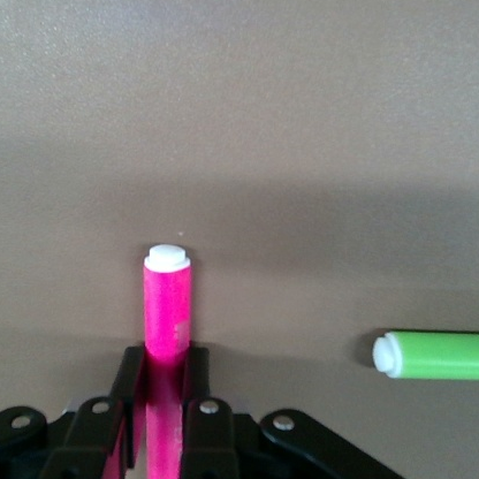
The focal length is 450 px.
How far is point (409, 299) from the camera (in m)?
0.154
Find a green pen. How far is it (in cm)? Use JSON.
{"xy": [472, 356], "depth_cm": 14.6}
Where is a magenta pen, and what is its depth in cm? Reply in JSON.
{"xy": [167, 299], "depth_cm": 14.4}
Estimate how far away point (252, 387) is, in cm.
16.3
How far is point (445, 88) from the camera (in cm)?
14.0
